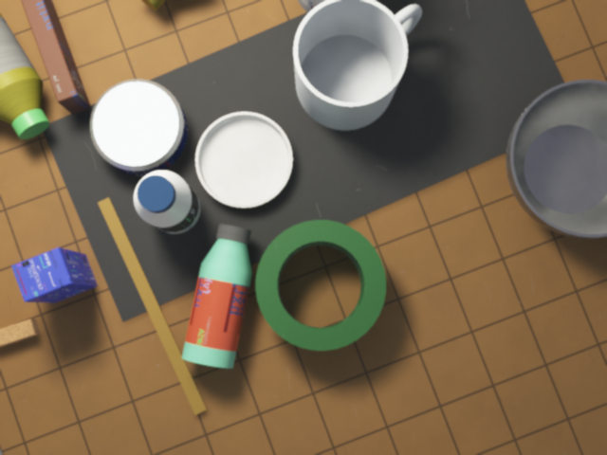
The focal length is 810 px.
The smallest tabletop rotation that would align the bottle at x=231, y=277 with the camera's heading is 12 degrees.
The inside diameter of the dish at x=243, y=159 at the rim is 8.5 centimeters.
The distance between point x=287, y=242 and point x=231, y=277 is 5.8 centimeters.
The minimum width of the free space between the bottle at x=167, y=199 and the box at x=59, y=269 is 6.9 centimeters.
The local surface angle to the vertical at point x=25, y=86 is 39 degrees.
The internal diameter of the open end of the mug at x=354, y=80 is 8.9 centimeters.
